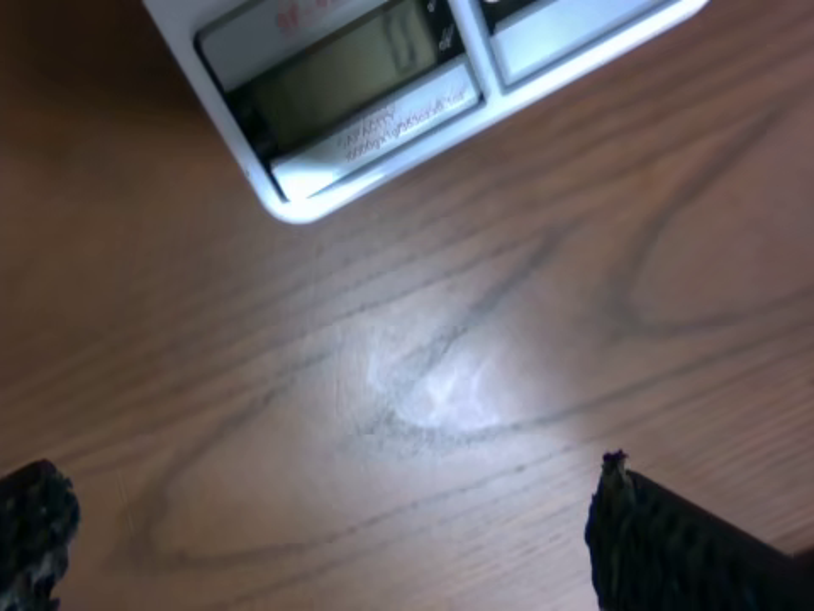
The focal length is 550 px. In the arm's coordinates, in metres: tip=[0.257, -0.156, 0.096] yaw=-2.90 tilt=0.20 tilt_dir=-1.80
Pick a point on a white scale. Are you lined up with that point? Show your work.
White scale: pixel (345, 85)
Going straight down, the gripper lands at: (306, 318)
Gap right in the image ≈ 0.010 m
Gap up in the image ≈ 0.076 m
Image right, in the arm's axes = (cos(yaw), sin(yaw)) = (cos(-2.90), sin(-2.90)) = (-0.971, -0.239)
Image up, in the arm's axes = (-sin(yaw), cos(yaw)) = (0.239, -0.971)
Move = gap right * image right + gap up * image up = 0.010 * (-0.971, -0.239) + 0.076 * (0.239, -0.971) = (0.008, -0.076) m
Target = tip + move = (0.257, -0.156) + (0.008, -0.076) = (0.265, -0.232) m
Length of the move = sqrt(0.008^2 + (-0.076)^2) = 0.076 m
Lined up (within 0.02 m)? 0.076 >= 0.02, so no
